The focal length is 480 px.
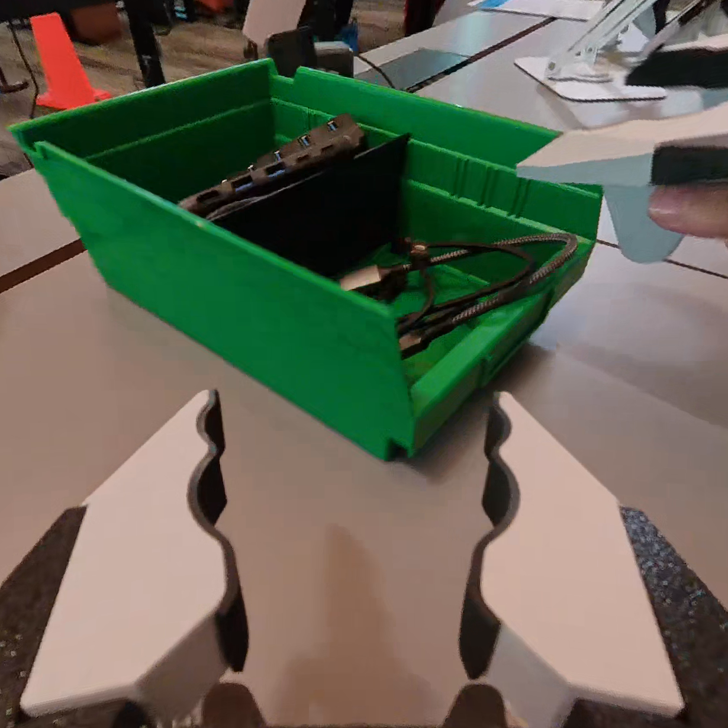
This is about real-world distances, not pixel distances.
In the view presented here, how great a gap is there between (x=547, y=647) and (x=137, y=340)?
1.049ft

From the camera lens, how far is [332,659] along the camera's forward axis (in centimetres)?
17.4

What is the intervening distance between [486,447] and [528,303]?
163mm

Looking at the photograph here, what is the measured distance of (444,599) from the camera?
194mm

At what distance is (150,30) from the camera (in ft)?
6.727

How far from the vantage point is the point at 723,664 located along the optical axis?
0.059 metres

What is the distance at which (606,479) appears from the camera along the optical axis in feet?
0.802

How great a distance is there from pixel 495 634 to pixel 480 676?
0.013 m

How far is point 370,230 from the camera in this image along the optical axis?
0.383 m

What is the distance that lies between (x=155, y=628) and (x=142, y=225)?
0.239 m

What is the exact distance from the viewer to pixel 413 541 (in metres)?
0.215

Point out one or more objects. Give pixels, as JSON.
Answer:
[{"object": "blue band", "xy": [493, 2]}]

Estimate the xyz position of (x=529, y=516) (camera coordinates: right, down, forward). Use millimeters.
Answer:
(31, 29, 85)

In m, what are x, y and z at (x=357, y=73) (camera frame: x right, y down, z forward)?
(-0.009, -0.437, 0.830)

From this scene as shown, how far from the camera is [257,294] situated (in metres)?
0.225
